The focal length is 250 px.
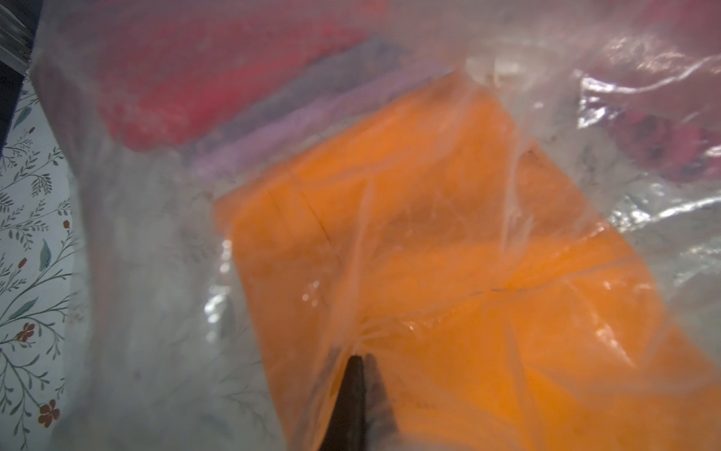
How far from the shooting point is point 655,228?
193mm

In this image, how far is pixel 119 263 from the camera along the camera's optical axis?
0.241 m

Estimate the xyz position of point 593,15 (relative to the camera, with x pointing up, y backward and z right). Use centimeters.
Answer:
(20.3, -26.1, 24.2)

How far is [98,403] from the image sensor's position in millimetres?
206

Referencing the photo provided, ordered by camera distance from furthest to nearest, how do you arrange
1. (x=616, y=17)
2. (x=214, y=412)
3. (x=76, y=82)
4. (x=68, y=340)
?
(x=76, y=82), (x=616, y=17), (x=68, y=340), (x=214, y=412)

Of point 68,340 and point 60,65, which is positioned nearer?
point 68,340

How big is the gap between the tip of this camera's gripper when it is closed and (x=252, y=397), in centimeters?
14.9

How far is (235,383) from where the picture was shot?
198 millimetres

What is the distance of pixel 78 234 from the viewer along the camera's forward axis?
0.256 m

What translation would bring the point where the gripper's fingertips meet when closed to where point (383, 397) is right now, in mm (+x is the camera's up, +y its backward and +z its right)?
(-45, -53, 14)

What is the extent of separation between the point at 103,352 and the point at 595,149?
1.499 feet

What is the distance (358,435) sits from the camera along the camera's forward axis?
6.3 centimetres

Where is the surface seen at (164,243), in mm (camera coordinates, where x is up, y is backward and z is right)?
(-17, -242, -187)

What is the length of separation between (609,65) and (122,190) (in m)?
0.502

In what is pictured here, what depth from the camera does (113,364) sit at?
21.4 centimetres

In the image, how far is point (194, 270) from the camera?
0.754ft

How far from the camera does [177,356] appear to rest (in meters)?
0.209

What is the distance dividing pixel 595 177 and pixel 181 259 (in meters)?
0.370

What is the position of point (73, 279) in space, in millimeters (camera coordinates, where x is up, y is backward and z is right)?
(-49, -241, -275)

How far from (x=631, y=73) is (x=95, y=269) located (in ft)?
1.762

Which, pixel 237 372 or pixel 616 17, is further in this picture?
pixel 616 17

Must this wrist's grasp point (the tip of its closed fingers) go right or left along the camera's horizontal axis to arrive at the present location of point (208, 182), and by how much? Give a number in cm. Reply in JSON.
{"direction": "left", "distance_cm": 15.4}

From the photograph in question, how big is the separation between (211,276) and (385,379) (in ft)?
0.565

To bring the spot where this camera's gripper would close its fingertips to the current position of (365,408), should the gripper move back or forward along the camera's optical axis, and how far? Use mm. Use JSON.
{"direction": "back", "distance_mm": 26}

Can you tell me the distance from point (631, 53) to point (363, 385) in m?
0.367

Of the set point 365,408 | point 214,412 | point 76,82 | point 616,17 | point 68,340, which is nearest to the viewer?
point 365,408
